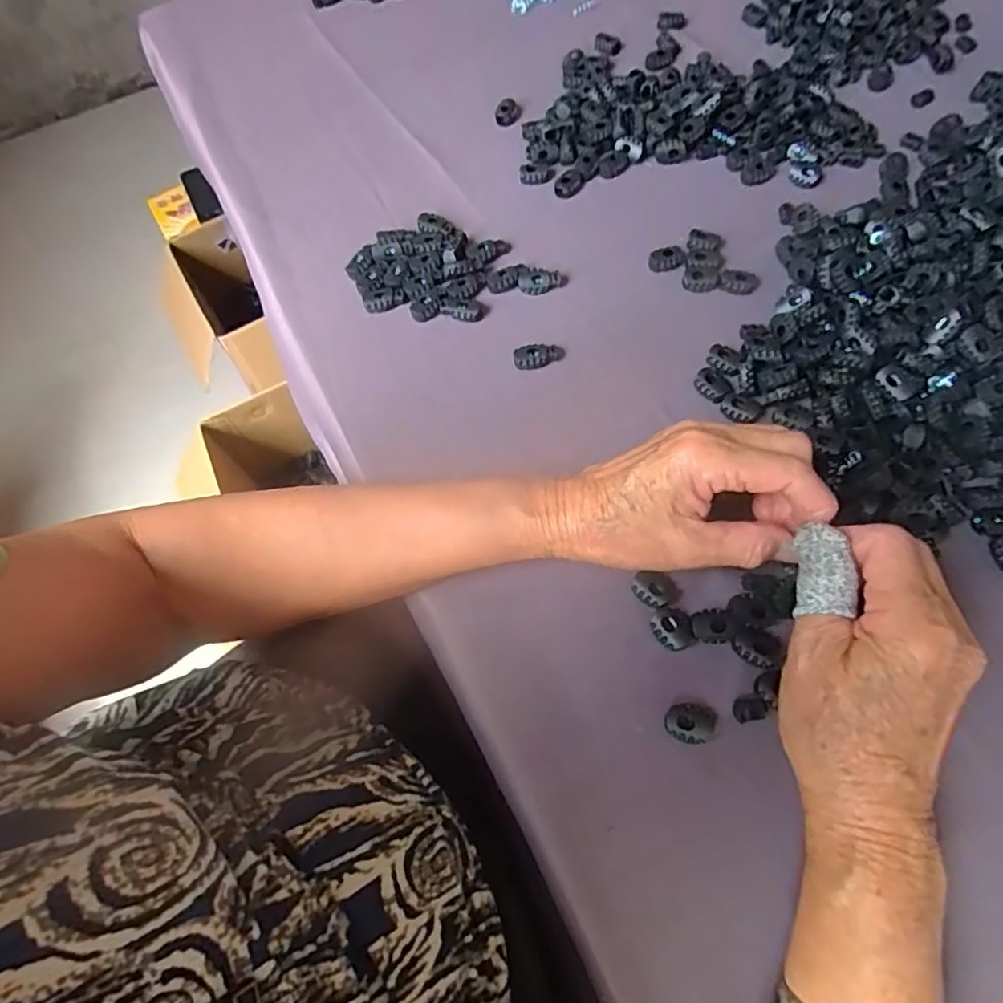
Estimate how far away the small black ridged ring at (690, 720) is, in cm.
30.0
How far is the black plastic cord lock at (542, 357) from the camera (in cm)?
40.1
